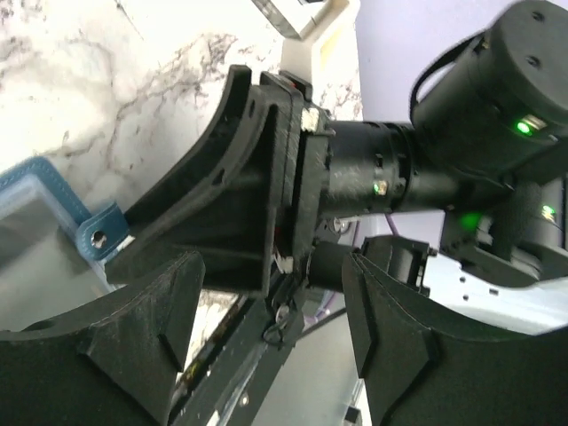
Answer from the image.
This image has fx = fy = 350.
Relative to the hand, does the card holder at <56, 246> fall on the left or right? Left
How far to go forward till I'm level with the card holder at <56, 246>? 24 millimeters
